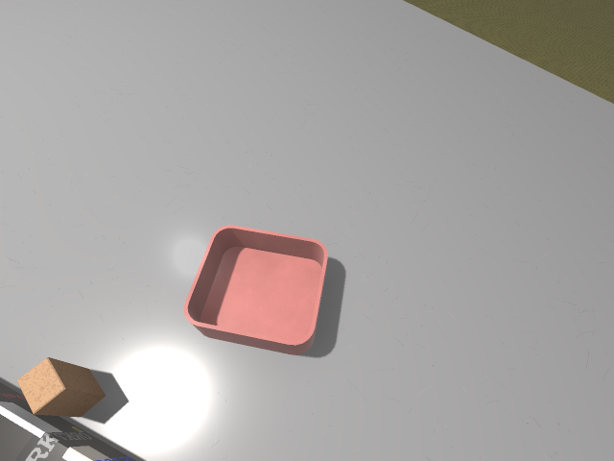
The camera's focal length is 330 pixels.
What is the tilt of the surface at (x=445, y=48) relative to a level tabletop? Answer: 0 degrees
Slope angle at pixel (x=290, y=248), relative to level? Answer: 90 degrees
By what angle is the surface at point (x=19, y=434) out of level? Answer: 0 degrees
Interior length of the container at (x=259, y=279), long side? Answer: 4.4 inches
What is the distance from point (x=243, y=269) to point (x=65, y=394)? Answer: 6.9 inches
